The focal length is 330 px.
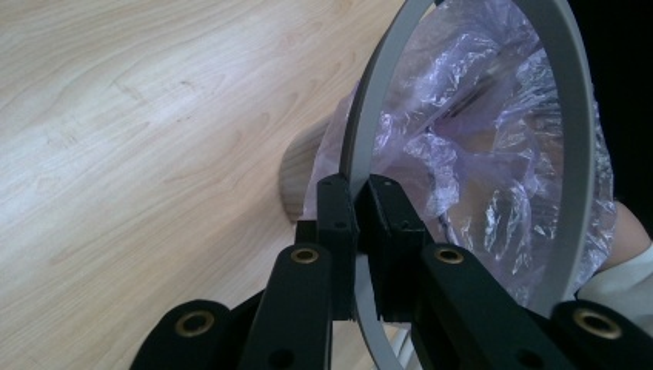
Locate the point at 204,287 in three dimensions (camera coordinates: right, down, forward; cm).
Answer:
(-12.9, 11.0, 35.4)

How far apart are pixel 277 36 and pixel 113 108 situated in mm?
209

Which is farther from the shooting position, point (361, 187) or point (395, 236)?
point (361, 187)

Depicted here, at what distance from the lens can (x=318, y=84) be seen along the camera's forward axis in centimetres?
44.2

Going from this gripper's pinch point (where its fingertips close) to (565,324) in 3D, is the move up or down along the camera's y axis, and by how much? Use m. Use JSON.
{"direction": "down", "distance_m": 0.017}

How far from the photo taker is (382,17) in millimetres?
508

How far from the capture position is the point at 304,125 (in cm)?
42.9

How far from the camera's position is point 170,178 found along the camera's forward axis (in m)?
0.346

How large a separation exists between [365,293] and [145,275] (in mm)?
298

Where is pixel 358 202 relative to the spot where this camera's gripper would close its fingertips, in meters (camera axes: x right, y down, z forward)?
(0.001, 0.000, 0.002)

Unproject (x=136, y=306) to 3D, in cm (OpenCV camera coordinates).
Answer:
(-18.3, 11.8, 32.2)

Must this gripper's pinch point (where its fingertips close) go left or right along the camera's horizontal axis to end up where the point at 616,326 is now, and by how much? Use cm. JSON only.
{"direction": "right", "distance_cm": 3.7}

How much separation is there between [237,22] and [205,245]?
0.262m

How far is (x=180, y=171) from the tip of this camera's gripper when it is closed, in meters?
0.290

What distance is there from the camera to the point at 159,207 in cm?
33.9

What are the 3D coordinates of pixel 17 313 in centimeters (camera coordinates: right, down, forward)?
(-25.9, 10.9, 28.0)

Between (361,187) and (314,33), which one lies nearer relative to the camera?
(361,187)

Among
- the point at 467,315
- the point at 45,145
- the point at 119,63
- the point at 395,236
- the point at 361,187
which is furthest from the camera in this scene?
the point at 119,63

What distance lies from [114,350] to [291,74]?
1.156 ft

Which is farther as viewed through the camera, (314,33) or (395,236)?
(314,33)

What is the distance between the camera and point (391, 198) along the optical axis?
0.094 metres

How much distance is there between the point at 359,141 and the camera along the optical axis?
0.111m

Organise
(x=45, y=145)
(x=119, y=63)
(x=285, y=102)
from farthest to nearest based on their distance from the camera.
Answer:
(x=285, y=102) > (x=119, y=63) > (x=45, y=145)

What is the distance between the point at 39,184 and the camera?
0.293m

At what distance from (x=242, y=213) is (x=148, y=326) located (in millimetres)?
144

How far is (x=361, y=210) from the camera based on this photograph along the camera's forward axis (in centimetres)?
11.3

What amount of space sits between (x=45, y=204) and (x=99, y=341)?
13.4 cm
